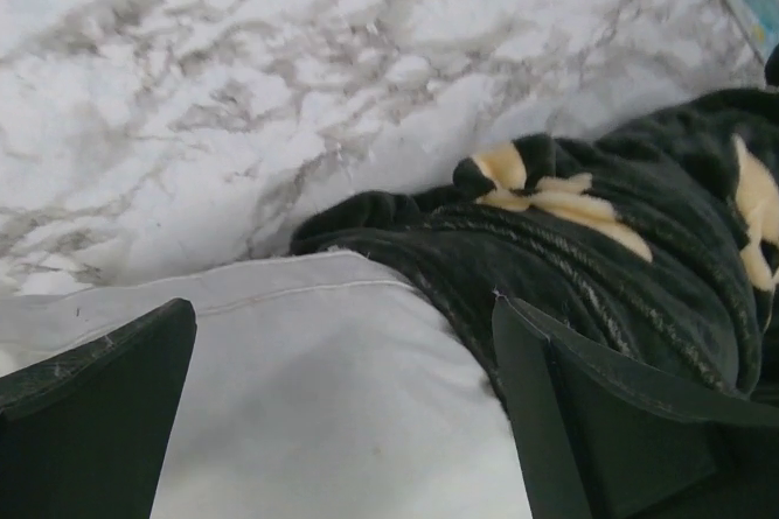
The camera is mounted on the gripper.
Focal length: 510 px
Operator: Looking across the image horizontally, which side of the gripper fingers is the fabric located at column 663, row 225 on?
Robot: Right
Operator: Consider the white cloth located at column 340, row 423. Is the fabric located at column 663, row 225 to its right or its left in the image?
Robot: Right
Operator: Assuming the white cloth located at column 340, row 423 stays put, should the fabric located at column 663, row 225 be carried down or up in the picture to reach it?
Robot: Down
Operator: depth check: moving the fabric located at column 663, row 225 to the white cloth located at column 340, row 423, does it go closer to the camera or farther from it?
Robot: Closer
